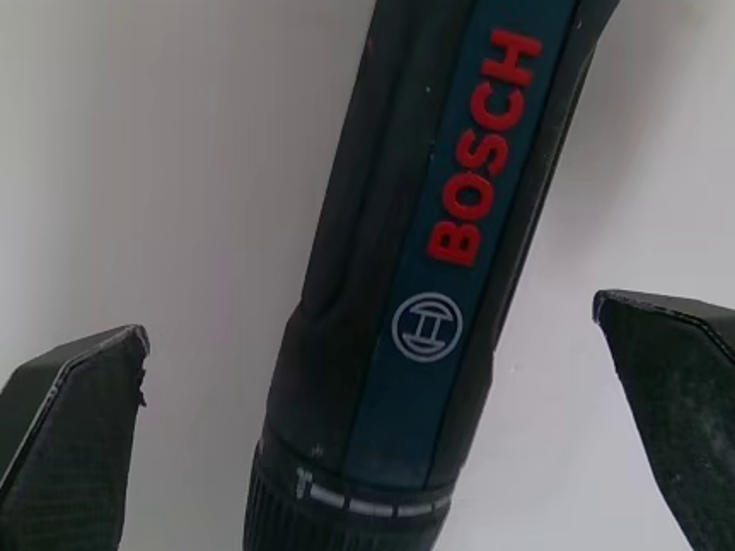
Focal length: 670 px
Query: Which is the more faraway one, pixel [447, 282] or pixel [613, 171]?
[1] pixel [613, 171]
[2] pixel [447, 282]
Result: 1
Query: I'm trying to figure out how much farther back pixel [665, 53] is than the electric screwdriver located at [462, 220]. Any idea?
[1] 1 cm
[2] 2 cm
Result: 2
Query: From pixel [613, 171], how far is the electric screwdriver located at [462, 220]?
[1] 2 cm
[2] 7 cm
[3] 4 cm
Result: 3
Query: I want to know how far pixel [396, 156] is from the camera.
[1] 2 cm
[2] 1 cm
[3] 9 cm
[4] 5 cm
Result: 3
